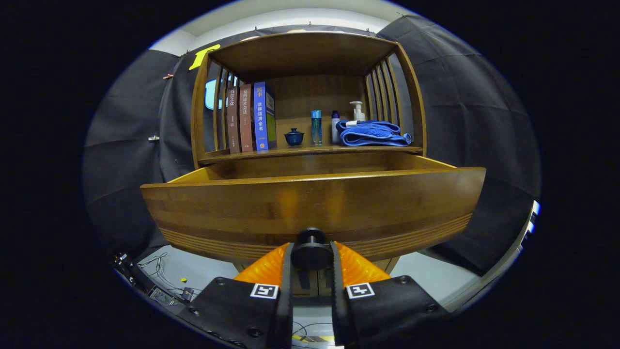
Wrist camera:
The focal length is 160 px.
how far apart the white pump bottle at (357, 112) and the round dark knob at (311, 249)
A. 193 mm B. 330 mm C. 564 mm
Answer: C
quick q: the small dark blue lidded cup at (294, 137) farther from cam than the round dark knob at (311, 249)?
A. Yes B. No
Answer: A
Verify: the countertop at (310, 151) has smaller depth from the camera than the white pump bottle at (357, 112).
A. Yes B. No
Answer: A
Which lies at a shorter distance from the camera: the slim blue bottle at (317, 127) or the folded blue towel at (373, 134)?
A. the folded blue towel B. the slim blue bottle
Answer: A
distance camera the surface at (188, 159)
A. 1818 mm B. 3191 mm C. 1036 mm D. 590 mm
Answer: C
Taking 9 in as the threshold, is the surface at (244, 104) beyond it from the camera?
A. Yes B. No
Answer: A
